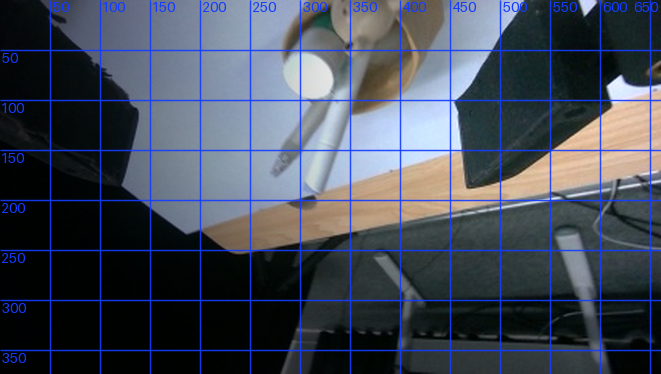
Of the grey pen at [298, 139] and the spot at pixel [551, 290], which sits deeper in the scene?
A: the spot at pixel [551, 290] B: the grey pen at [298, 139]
A: the spot at pixel [551, 290]
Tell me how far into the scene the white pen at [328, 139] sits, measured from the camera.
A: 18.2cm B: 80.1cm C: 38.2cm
A: 18.2cm
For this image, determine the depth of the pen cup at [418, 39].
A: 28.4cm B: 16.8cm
B: 16.8cm
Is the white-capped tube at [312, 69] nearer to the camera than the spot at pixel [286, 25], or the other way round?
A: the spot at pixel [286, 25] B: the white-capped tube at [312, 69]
B: the white-capped tube at [312, 69]
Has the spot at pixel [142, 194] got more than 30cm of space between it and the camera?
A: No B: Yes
B: Yes
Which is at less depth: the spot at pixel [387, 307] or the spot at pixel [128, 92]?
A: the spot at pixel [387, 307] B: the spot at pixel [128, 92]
B: the spot at pixel [128, 92]
